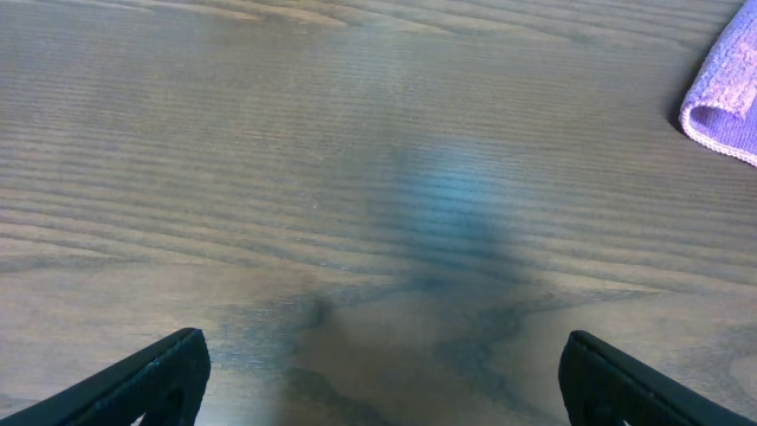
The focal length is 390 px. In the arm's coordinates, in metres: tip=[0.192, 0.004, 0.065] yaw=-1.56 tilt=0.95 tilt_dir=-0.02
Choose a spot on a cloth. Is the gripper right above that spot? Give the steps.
Cloth: at (718, 114)
Going straight down, the gripper lands at: (369, 380)
Offset right in the picture ≈ 0.218 m
Offset up in the picture ≈ 0.157 m
Picture right, in the arm's axes = (cos(yaw), sin(yaw)) = (cos(-1.56), sin(-1.56)) = (0.011, -1.000)
Picture up, in the arm's axes = (-sin(yaw), cos(yaw)) = (1.000, 0.011)
Move = offset right × picture right + offset up × picture up = 0.218 × (0.011, -1.000) + 0.157 × (1.000, 0.011) = (0.159, -0.216) m
Target = tip + move = (0.192, 0.004) + (0.159, -0.216) = (0.351, -0.212) m
Distance to move = √(0.159² + (-0.216)²) = 0.268 m
Lined up (within 0.02 m)? 0.268 ≥ 0.02, so no
